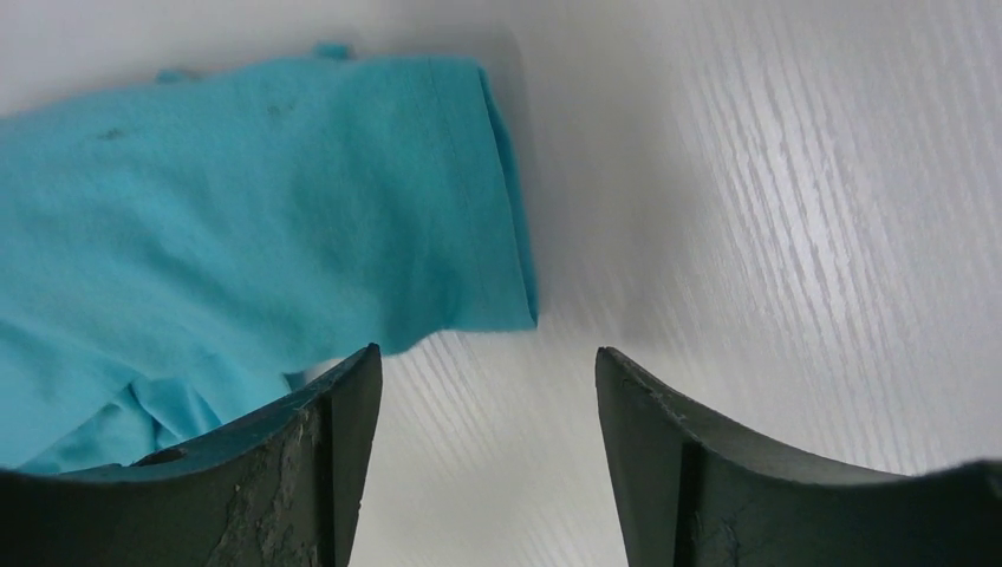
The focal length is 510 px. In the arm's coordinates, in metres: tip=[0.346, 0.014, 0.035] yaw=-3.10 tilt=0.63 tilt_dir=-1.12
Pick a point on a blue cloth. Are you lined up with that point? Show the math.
Blue cloth: at (262, 219)
Spot straight below the gripper: (502, 337)
Offset right in the picture ≈ -0.067 m
Offset up in the picture ≈ 0.039 m
Picture right, in the arm's axes = (cos(yaw), sin(yaw)) = (cos(-3.10), sin(-3.10)) = (-0.999, -0.042)
Picture up, in the arm's axes = (-sin(yaw), cos(yaw)) = (0.042, -0.999)
Move = offset right · picture right + offset up · picture up = -0.067 · (-0.999, -0.042) + 0.039 · (0.042, -0.999) = (0.069, -0.036) m
Goal = tip + move = (0.346, 0.014) + (0.069, -0.036) = (0.415, -0.022) m
Length of the move = √(0.069² + (-0.036)²) = 0.078 m
Lined up (within 0.02 m)? 0.078 ≥ 0.02, so no
